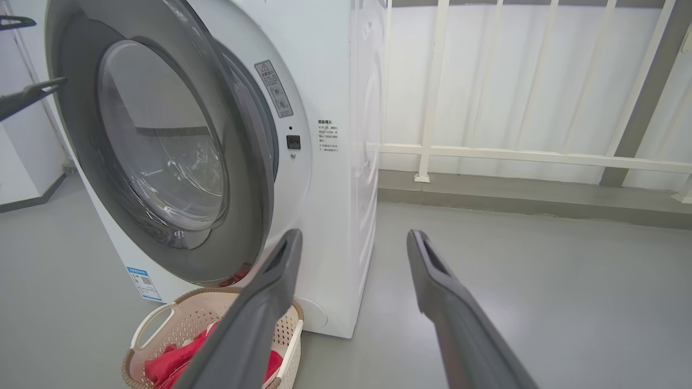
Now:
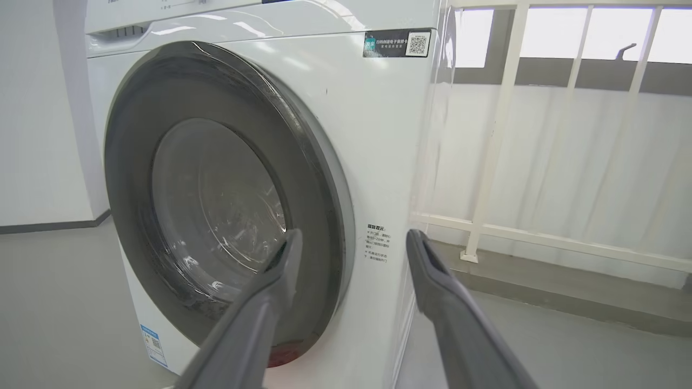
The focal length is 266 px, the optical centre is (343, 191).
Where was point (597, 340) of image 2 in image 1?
[528, 227]
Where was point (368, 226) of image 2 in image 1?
[319, 121]
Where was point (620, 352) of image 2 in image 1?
[546, 234]
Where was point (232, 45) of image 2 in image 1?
out of view
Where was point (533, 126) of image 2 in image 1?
[470, 46]
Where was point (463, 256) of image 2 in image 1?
[416, 178]
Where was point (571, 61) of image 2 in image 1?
out of view
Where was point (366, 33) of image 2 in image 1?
out of view
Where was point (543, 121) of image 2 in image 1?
[478, 41]
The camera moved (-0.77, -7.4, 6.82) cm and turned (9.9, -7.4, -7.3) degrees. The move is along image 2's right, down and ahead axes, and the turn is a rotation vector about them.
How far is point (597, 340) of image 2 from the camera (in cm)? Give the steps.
In image 1: (528, 227)
Lens distortion: too large to triangulate
Depth by eye ≈ 77.9 cm
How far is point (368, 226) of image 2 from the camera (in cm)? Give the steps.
In image 1: (319, 121)
Lens distortion: small
Without the rotation = (319, 121) rotated by (-9.9, 7.4, 7.3) degrees = (360, 168)
Disparity in y = 168 − 226 = -58 px
Pixels from centre = 168 − 191 = -23 px
Depth = (focal length × move down − pixels from centre × move ahead) / disparity = (266 × (-7.4) − (-23) × 6.82) / (-58) = (-1968.4 − (-156.86)) / (-58) = -1811.54 / (-58) = 31.2 cm
